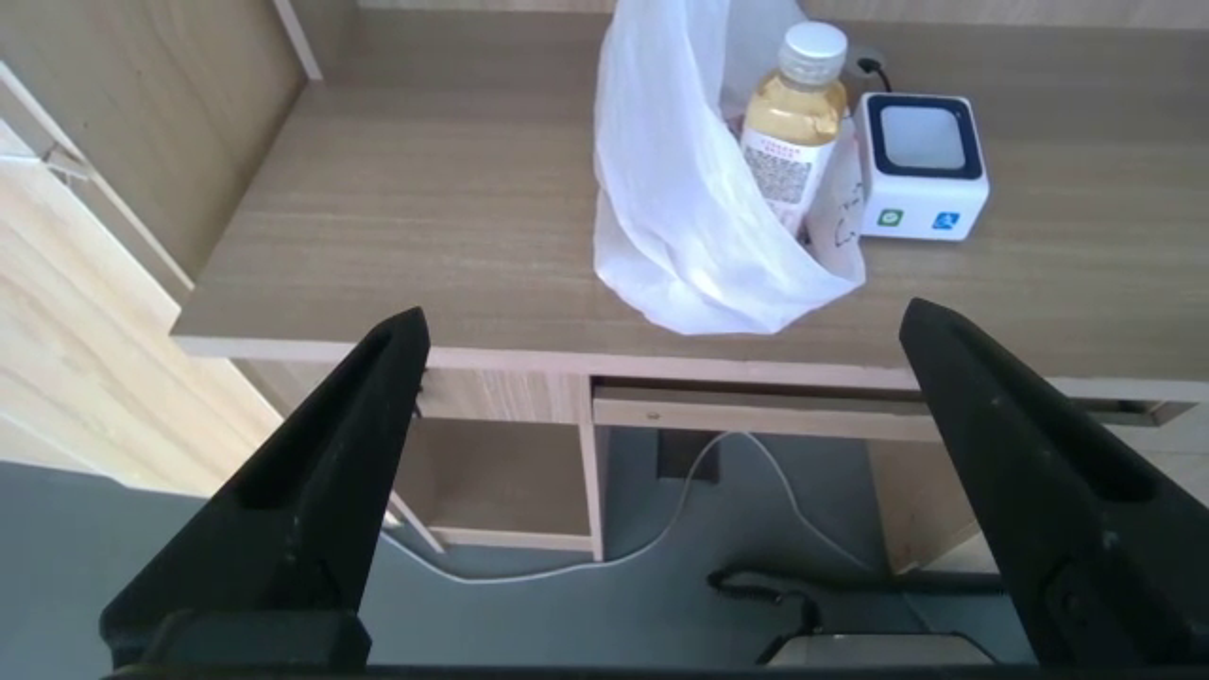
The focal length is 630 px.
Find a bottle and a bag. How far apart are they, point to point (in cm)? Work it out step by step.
Bottle: pixel (800, 102), depth ≈ 38.0 cm
Bag: pixel (703, 261), depth ≈ 39.4 cm
Offset in the image plane ≈ 11.1 cm
Depth offset = 39.4 - 38.0 = 1.4 cm
Straight-line distance = sqrt(offset in the image plane^2 + depth offset^2) = sqrt(11.1^2 + 1.4^2) = 11.2 cm
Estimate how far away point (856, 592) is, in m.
1.00
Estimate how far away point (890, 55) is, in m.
0.66
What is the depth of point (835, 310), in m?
0.47
